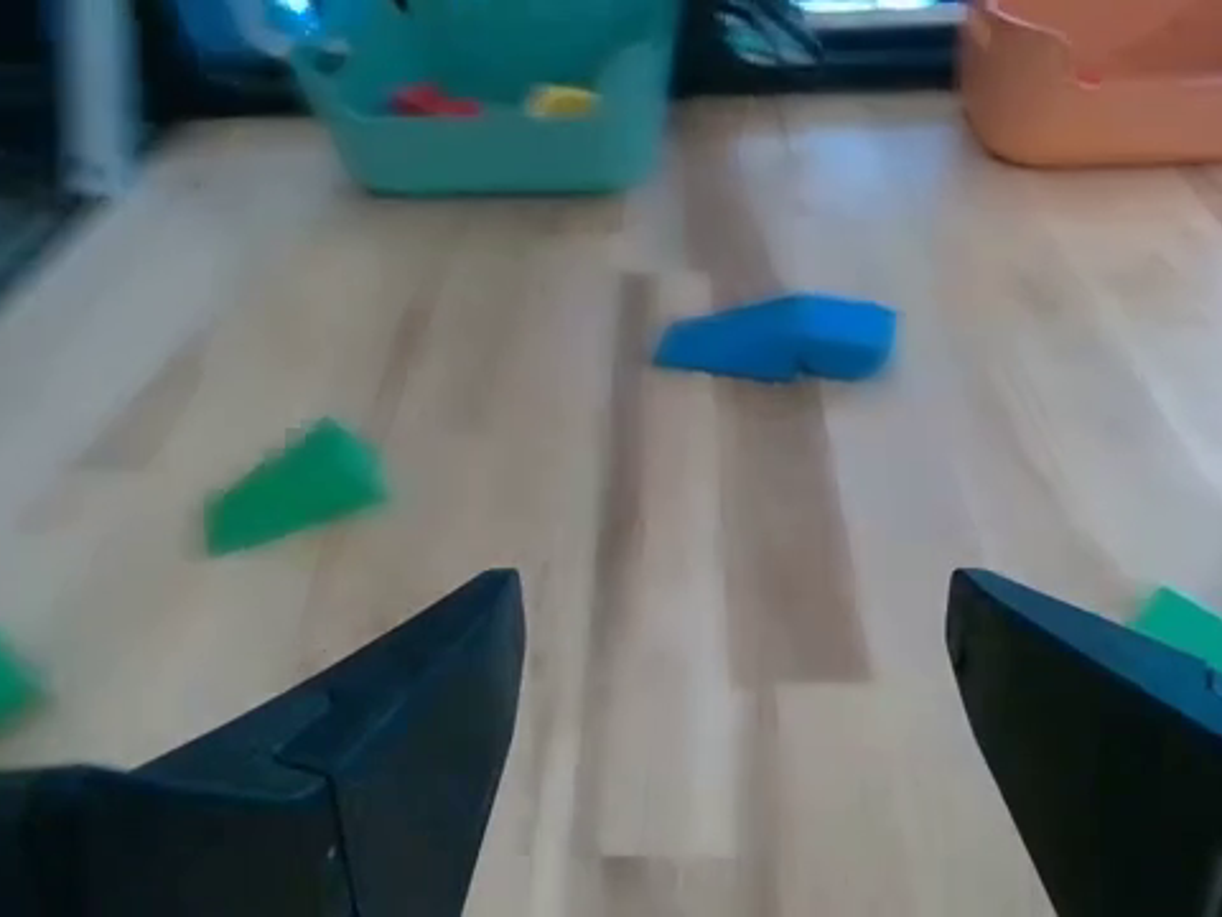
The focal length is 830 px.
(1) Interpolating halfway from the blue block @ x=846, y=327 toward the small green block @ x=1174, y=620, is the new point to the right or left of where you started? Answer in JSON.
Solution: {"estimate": "right"}
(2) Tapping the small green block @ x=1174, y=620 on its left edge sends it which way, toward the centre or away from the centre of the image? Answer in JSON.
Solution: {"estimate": "away from the centre"}
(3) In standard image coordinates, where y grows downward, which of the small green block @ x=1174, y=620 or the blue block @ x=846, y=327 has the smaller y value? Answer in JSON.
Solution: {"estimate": "the blue block"}
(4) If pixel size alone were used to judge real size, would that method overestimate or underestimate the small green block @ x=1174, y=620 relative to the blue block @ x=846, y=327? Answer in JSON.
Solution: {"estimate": "overestimate"}
